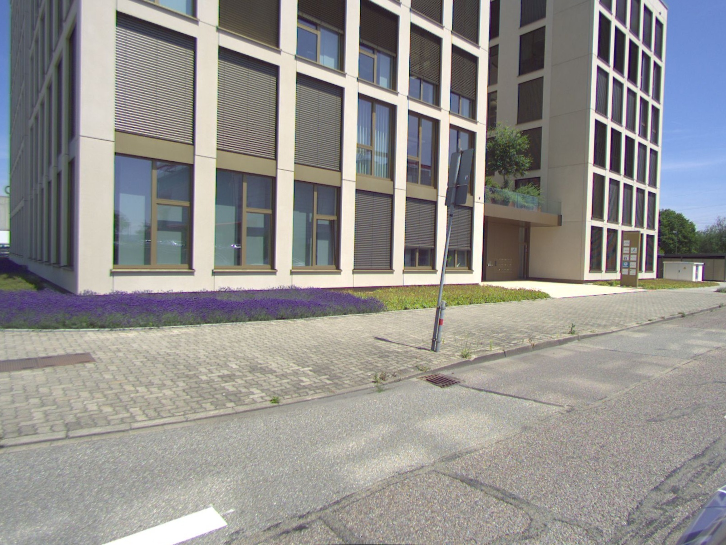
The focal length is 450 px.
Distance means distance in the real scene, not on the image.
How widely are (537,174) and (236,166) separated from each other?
25506 millimetres

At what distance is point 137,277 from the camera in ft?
40.5

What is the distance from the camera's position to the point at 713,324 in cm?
1220

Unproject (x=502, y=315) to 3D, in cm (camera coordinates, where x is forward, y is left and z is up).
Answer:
(1273, -395, -118)

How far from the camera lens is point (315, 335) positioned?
8947 mm

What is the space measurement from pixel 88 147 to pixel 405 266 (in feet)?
39.5

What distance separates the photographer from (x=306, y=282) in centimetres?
1578

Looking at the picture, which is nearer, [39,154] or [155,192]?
[155,192]

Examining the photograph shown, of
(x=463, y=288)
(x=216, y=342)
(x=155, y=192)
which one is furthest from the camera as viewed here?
(x=463, y=288)

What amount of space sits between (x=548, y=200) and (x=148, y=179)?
27.3 metres

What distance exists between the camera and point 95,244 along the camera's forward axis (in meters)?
11.6

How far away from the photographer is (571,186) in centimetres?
3062

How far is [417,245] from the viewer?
19406mm

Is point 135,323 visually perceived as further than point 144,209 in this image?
No

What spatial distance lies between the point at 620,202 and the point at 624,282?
7340 mm

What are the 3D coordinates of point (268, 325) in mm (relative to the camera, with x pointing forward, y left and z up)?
(9789, 2029, -1103)

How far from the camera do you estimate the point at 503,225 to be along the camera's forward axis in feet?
100

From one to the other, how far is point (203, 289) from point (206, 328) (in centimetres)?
429

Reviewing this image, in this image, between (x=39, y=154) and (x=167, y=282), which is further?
(x=39, y=154)

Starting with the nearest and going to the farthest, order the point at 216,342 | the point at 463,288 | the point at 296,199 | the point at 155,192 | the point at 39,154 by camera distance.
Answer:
the point at 216,342
the point at 155,192
the point at 296,199
the point at 463,288
the point at 39,154

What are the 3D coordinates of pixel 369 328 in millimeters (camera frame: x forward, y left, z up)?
(9937, -149, -1175)

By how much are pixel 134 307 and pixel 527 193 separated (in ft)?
90.6

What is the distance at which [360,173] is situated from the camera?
1737cm
